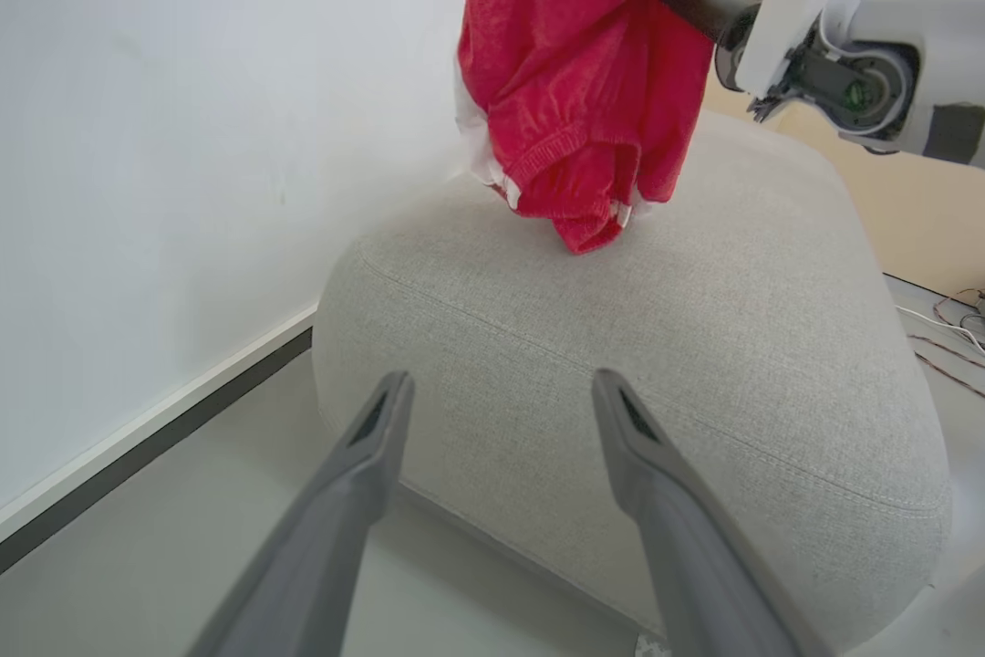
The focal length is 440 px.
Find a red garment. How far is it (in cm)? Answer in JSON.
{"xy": [583, 69], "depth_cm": 30.8}
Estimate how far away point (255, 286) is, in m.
0.600
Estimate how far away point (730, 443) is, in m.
0.312
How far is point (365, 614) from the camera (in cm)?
46.5
